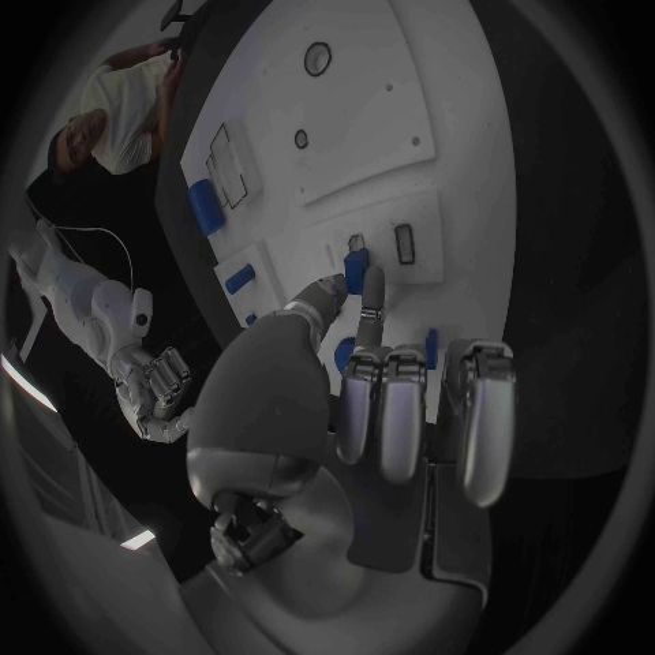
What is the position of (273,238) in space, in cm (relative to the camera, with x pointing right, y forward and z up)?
(-6.0, 18.1, 7.6)

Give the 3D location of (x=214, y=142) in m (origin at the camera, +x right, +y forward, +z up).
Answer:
(-0.116, 0.128, 0.149)

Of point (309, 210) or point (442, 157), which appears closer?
point (442, 157)

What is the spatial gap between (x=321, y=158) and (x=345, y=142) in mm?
21

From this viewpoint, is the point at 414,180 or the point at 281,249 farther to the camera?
the point at 281,249

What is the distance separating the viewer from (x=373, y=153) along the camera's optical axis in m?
0.092

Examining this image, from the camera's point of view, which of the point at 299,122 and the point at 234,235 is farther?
the point at 234,235

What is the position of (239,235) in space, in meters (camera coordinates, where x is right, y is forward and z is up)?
(-0.115, 0.206, 0.094)

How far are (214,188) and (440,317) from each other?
10.79 inches

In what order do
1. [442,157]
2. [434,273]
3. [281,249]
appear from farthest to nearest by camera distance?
[281,249] → [434,273] → [442,157]

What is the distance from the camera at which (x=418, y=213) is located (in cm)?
9.8

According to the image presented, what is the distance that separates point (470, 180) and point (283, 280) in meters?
0.189

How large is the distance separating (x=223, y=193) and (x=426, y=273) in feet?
0.718

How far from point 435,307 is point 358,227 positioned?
0.076 m

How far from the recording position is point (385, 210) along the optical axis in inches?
4.25

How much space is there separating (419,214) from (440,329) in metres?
0.075

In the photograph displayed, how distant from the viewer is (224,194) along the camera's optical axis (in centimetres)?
16.5

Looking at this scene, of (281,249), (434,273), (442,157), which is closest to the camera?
(442,157)

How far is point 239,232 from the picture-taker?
0.204 meters

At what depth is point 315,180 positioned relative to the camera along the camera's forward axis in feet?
0.392

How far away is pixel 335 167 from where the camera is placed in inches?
4.24

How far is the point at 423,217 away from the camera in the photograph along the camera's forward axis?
0.318ft

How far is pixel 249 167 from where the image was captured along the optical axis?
13.9 centimetres
